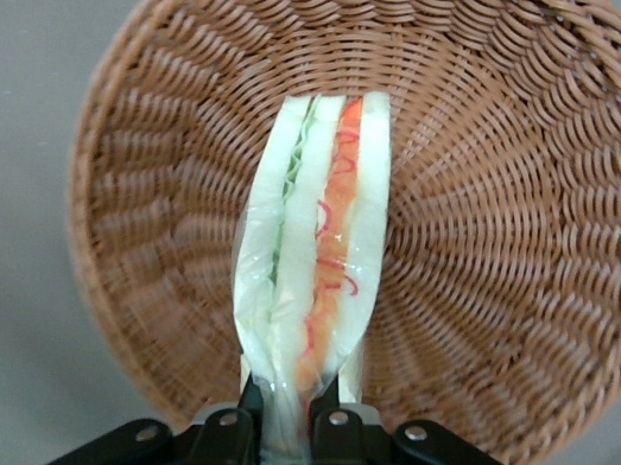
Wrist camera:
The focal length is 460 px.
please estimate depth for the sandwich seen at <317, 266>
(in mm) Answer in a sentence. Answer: The estimated depth of the sandwich seen at <317, 266> from the camera is 165 mm.
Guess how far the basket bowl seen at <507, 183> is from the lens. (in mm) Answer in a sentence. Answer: Relative to the camera, the basket bowl seen at <507, 183> sits at a depth of 236 mm.
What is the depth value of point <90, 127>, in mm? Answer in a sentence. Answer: The picture puts point <90, 127> at a depth of 229 mm.
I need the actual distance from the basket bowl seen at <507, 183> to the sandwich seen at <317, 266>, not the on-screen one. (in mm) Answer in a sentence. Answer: Measured in 3D, the distance from the basket bowl seen at <507, 183> to the sandwich seen at <317, 266> is 129 mm.
